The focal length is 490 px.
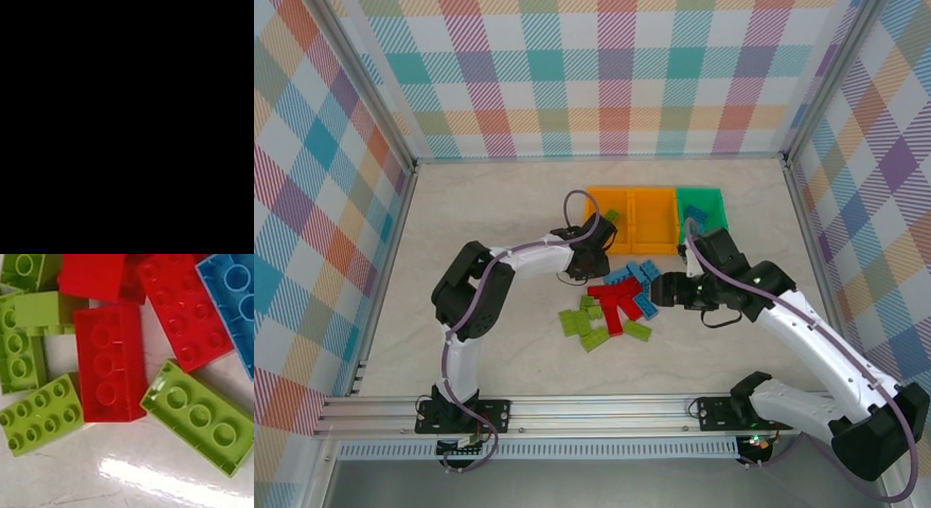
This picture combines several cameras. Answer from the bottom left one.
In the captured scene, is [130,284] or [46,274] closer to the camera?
[130,284]

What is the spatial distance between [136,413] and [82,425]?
0.132 feet

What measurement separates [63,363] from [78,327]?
43mm

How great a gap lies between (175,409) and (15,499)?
0.147m

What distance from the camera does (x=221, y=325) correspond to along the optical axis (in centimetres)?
23.8

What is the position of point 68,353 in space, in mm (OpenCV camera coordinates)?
(-37, -17, 309)

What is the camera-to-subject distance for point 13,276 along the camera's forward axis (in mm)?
303

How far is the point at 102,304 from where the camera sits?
0.957 feet

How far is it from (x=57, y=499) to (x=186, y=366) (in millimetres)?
137

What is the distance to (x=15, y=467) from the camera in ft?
1.117

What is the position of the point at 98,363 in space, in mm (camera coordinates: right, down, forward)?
(-16, -10, 274)

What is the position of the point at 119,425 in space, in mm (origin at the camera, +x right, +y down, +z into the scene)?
(-4, 27, 296)

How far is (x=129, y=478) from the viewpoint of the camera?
0.296 m

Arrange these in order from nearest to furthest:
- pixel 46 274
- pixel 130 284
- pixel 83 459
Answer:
pixel 130 284
pixel 46 274
pixel 83 459

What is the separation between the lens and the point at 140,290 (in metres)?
0.270

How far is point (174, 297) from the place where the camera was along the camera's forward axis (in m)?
0.249

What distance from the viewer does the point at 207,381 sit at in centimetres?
26.5

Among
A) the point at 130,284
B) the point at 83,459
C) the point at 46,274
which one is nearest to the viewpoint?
the point at 130,284

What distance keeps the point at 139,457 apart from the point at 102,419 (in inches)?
1.41

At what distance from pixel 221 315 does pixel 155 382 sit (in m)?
0.056

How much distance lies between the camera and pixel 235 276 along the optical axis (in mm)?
234
